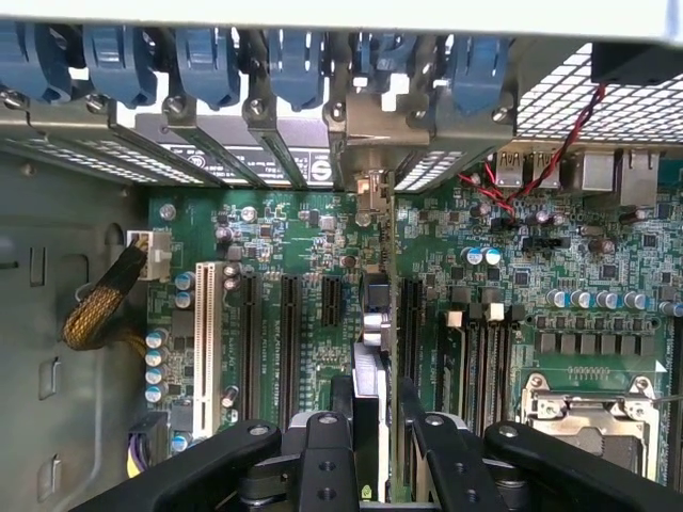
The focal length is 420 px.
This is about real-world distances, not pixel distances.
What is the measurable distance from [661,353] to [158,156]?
0.841 feet

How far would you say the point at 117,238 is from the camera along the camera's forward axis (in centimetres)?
19.8

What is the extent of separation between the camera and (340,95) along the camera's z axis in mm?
105

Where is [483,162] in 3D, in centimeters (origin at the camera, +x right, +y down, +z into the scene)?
(6.7, -4.6, 19.9)

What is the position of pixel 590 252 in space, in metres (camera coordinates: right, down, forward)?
(0.128, -0.004, 0.216)

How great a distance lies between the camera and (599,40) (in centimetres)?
6.5

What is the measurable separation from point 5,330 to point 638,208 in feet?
0.881

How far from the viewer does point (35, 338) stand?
14.9 cm

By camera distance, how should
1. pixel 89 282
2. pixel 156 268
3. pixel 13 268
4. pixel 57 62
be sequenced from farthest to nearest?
pixel 156 268 → pixel 89 282 → pixel 13 268 → pixel 57 62

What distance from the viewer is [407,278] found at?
212 mm

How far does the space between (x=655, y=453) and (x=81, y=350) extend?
0.280m

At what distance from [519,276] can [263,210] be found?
13.5 centimetres

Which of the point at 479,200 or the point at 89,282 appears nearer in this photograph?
the point at 89,282

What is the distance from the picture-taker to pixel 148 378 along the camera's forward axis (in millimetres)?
206

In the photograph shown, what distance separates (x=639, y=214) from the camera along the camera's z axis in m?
0.204

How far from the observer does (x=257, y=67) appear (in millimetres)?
102

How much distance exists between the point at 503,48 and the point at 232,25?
5.9cm

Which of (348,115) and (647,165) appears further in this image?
(647,165)

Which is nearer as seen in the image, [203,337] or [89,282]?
[89,282]

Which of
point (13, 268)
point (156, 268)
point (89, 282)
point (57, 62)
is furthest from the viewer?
point (156, 268)

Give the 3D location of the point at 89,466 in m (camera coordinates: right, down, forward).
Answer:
(-0.111, 0.090, 0.183)

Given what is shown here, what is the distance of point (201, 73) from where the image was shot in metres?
0.092

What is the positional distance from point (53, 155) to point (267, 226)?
3.89 inches
